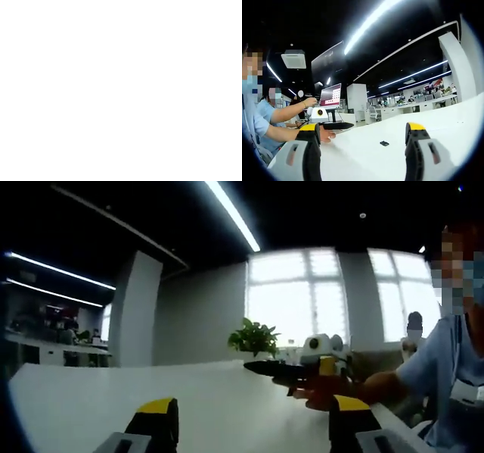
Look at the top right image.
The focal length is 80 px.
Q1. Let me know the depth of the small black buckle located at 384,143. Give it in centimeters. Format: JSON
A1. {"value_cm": 25.8}

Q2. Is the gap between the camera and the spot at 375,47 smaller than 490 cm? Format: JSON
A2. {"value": true}

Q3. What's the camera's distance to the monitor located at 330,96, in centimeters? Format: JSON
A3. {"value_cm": 82.3}

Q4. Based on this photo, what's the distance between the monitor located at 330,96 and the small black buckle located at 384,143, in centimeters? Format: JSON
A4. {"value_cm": 73.1}

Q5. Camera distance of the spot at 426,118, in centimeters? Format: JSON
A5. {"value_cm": 42.2}

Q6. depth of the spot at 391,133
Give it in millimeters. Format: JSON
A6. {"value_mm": 351}

